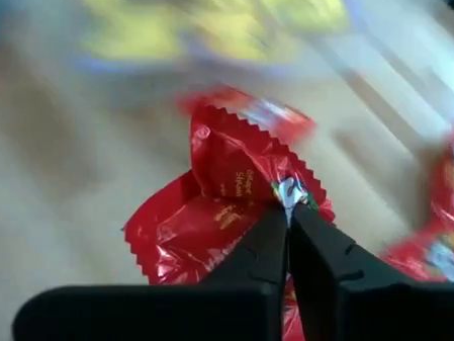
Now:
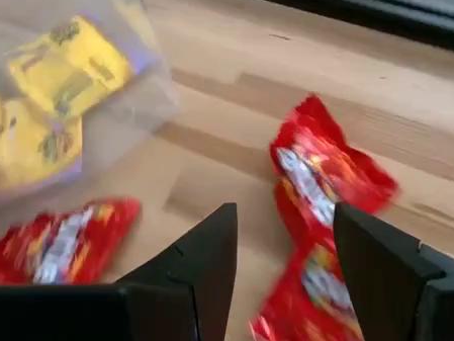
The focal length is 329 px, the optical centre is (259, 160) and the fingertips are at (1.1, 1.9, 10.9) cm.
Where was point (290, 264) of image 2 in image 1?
[419, 231]
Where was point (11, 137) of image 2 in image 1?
[235, 14]
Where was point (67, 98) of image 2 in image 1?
[290, 12]
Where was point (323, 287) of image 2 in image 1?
[441, 262]
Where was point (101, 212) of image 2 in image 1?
[290, 114]
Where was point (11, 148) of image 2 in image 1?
[227, 21]
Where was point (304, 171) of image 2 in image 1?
out of view
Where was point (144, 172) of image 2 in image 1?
[322, 100]
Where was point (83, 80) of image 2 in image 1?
[304, 3]
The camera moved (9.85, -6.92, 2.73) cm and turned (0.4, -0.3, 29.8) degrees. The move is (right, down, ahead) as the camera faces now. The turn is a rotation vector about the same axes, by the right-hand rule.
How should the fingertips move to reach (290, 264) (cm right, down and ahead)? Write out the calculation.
In image 1: (419, 231)
Lens distortion: small
With the camera's turn undone = (419, 231) rotated by (-0.4, 0.3, -29.8) degrees = (436, 144)
Shift in x = 436 - 290 = 146 px
Pixels from centre = 436 - 259 = 177 px
Depth = (focal length * move right - pixels from centre * move ahead) / shift = (329 * 9.85 - 177 * 2.73) / 146 = (3240.65 - 483.21) / 146 = 2757.44 / 146 = 18.9 cm
Right of the camera = (x - centre x) * depth / focal length = (290 - 259) * 18.9 / 329 = 1.8 cm
Down from the camera = (y - centre y) * depth / focal length = (264 - 160) * 18.9 / 329 = 6.0 cm
Offset = (right, down, depth) - fingertips = (1.8, 6.0, 18.9) - (1.1, 1.9, 10.9) = (0.7, 4.1, 8.0) cm
Would closing now pinch that exact spot? no
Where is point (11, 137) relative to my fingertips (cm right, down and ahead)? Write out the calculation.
In image 1: (235, 14)
Lens distortion: small
With the camera's turn undone = (235, 14) rotated by (-0.4, 0.3, -29.8) degrees = (168, 47)
Shift in x = 168 - 11 = 157 px
Pixels from centre = 168 - 259 = -91 px
Depth = (focal length * move right - pixels from centre * move ahead) / shift = (329 * 9.85 - (-91) * 2.73) / 157 = (3240.65 - (-248.43)) / 157 = 3489.08 / 157 = 22.2 cm
Right of the camera: about -17.0 cm
Down from the camera: about -1.6 cm
Offset = (right, down, depth) - fingertips = (-17.0, -1.6, 22.2) - (1.1, 1.9, 10.9) = (-18.1, -3.5, 11.3) cm
Would closing now pinch that exact spot? no
